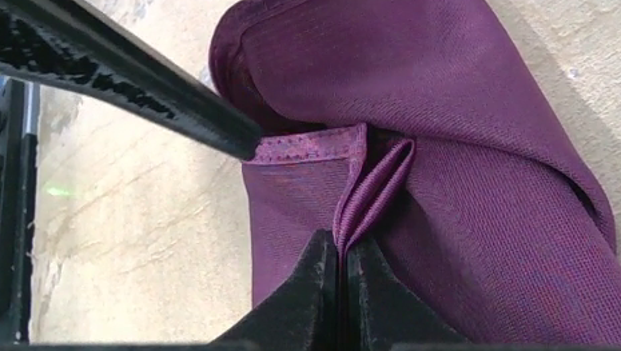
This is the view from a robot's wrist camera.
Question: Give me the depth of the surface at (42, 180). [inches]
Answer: 15.1 inches

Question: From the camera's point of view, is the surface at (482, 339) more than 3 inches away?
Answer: yes

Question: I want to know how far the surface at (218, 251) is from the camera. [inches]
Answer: 8.3 inches

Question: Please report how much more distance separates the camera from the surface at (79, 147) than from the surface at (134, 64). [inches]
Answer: 9.1 inches

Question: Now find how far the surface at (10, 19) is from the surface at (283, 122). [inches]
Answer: 2.9 inches

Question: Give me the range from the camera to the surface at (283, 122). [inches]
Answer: 6.1 inches

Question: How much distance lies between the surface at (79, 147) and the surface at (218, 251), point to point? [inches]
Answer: 6.8 inches

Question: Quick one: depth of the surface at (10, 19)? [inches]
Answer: 3.7 inches

